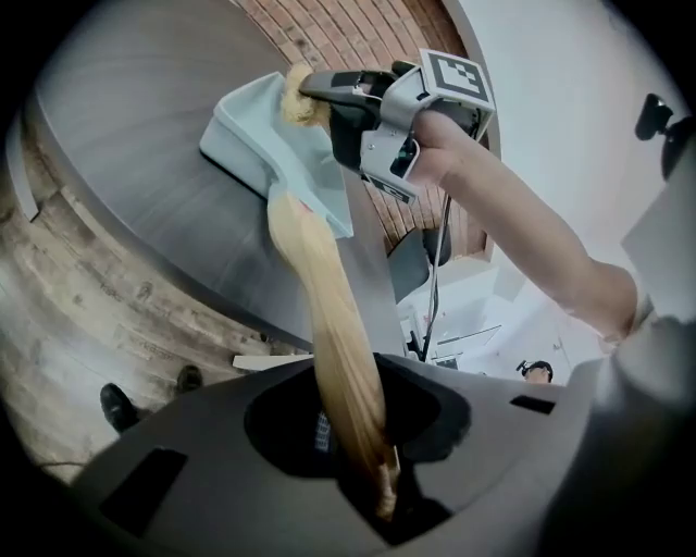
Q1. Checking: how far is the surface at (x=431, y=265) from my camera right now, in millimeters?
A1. Close to 1112 millimeters.

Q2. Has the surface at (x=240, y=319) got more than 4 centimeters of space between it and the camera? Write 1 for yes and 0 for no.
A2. 1

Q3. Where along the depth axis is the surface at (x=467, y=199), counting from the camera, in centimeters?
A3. Close to 12.3 centimeters.

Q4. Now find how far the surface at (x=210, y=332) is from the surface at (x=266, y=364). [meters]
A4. 0.335 meters or so.

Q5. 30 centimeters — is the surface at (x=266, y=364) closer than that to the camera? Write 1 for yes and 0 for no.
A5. 0

